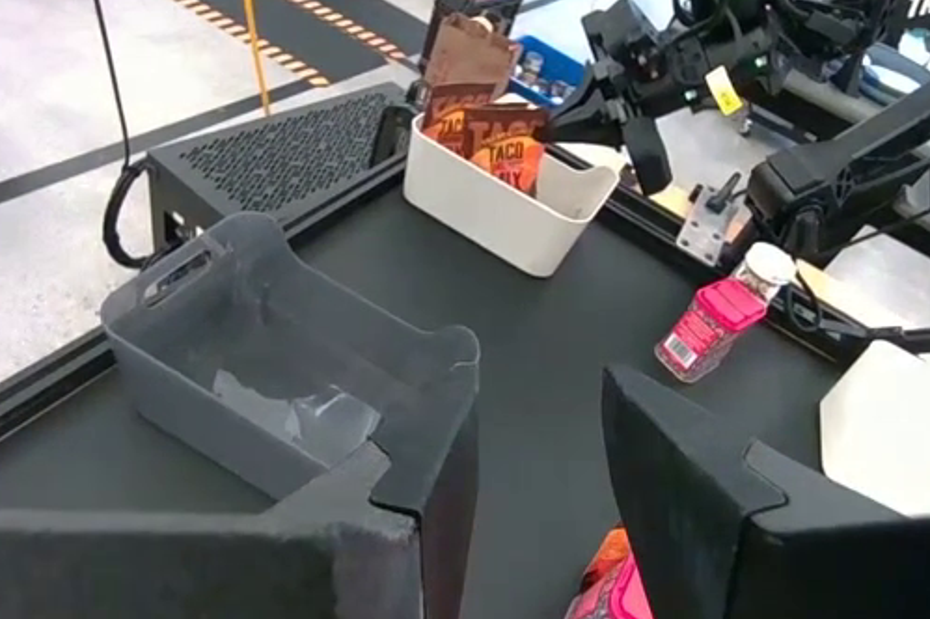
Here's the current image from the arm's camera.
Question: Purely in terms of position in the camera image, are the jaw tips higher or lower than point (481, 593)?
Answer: higher

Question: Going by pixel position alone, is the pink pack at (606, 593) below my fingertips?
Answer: yes

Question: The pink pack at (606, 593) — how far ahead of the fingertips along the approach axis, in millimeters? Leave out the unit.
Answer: 152

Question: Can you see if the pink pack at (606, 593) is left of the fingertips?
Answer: no

